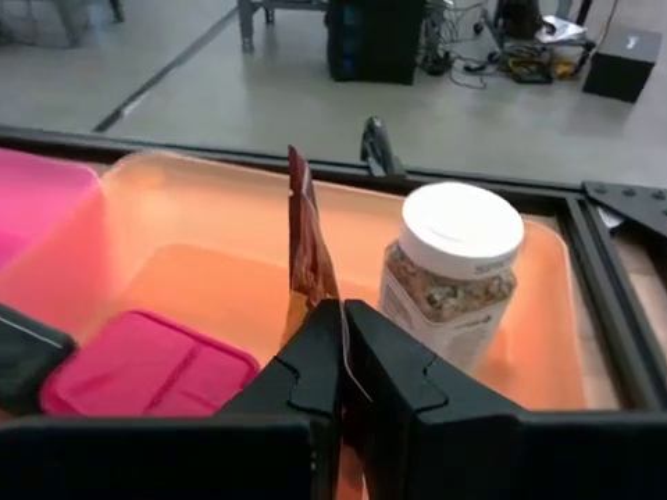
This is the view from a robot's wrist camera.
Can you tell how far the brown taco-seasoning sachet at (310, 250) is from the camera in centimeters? 11.7 cm
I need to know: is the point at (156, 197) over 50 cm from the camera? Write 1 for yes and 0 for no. 0
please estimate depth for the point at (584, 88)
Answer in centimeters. 267.0 cm
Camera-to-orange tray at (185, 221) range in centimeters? 31.1 cm
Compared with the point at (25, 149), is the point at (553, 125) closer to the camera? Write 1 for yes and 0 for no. 0
